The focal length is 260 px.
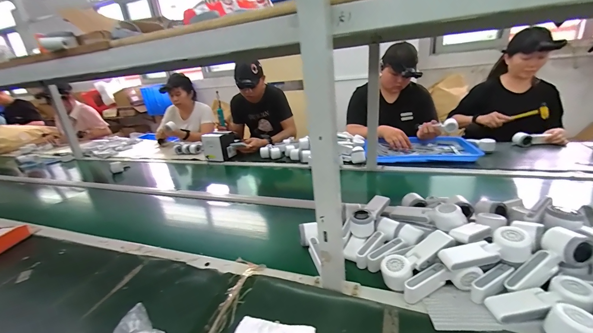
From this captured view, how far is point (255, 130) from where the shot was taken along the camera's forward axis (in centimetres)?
184.7

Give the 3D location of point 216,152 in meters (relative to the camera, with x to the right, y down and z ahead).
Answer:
(-0.467, -0.084, 1.529)

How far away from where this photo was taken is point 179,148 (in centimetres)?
167.4

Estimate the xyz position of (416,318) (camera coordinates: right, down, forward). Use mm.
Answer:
(216, 275, 475)

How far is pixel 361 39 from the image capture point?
92.3 cm

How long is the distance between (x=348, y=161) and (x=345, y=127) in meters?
0.521

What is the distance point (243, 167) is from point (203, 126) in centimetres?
81.5

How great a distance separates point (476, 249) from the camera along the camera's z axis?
522 mm

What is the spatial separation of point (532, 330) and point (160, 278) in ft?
2.444

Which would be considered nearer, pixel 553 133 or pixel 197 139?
pixel 553 133

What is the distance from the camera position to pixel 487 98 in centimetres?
147.6

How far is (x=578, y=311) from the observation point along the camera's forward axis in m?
0.399

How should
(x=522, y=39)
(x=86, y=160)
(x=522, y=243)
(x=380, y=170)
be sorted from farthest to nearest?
(x=86, y=160) > (x=522, y=39) > (x=380, y=170) > (x=522, y=243)

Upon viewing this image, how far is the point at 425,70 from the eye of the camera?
2.549 meters

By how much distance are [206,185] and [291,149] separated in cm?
58.4

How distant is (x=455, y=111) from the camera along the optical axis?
1.593 m

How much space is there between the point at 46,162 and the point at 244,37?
81.79 inches

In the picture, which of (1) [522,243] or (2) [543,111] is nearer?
(1) [522,243]

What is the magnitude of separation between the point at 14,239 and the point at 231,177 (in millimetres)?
838

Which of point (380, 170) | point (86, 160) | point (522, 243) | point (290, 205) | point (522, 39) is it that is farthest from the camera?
point (86, 160)

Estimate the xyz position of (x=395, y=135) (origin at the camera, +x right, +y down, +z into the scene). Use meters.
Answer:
(0.498, -0.157, 1.319)

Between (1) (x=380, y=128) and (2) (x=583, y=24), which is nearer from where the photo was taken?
(1) (x=380, y=128)

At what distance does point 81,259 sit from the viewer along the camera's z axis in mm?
758
